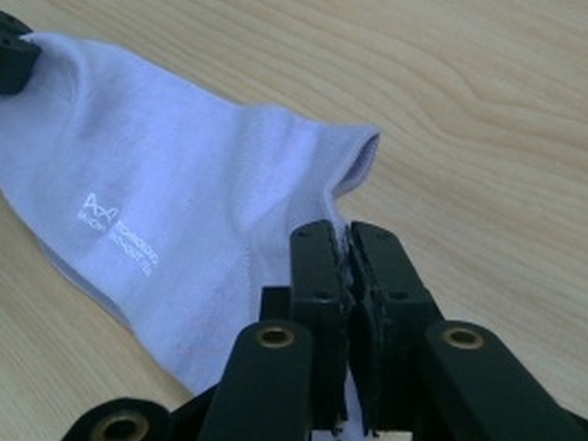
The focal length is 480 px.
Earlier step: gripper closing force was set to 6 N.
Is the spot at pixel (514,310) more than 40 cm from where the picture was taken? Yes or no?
No.
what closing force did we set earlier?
6 N
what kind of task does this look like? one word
Folding
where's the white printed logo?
The white logo is on the pale purple cloth.
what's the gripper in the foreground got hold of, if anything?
It's pinching the edge of a light purple piece of fabric.
